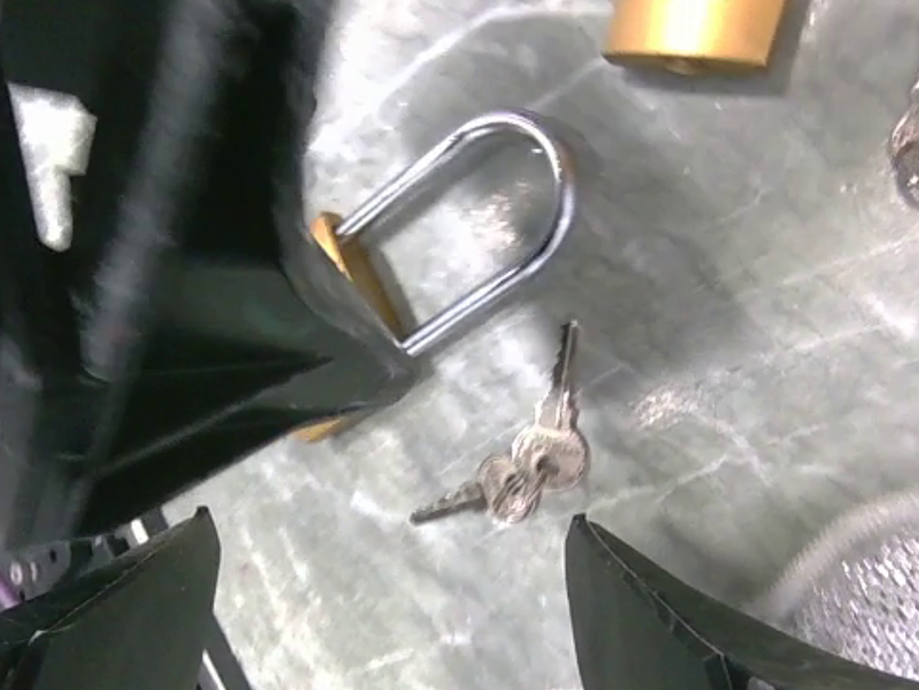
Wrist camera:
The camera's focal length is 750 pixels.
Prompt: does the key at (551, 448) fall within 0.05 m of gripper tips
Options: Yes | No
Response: No

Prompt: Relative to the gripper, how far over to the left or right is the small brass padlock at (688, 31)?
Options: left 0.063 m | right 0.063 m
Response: right 0.063 m

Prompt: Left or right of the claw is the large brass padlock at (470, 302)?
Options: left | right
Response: right

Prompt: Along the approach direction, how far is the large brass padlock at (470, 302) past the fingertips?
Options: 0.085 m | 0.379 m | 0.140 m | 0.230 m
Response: 0.085 m

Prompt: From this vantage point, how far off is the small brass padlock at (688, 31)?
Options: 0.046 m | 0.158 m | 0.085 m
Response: 0.158 m

